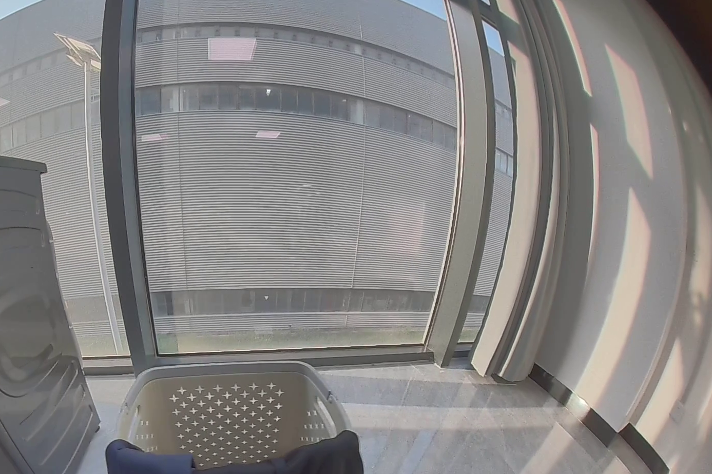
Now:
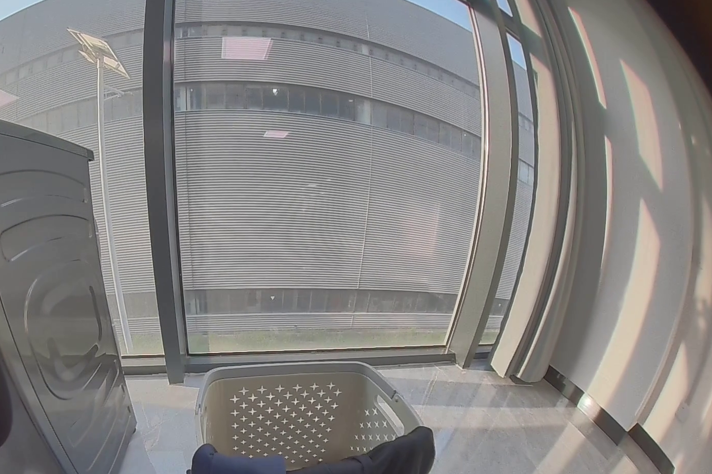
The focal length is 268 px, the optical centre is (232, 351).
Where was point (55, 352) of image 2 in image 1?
[4, 354]
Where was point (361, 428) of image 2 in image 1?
[305, 430]
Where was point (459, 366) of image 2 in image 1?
[437, 364]
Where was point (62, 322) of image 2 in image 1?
[12, 326]
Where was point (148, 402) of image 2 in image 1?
[116, 401]
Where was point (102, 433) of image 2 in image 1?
[58, 430]
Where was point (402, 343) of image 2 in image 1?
[377, 342]
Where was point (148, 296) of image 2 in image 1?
[116, 298]
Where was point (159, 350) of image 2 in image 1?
[129, 351]
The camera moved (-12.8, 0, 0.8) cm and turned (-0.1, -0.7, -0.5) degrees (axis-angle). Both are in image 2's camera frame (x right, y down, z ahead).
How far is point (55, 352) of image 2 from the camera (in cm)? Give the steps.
In image 1: (4, 354)
Lens distortion: too large to triangulate
Estimated depth ≈ 43.9 cm
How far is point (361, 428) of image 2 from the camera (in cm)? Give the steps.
In image 1: (305, 430)
Lens distortion: too large to triangulate
Estimated depth ≈ 57.4 cm
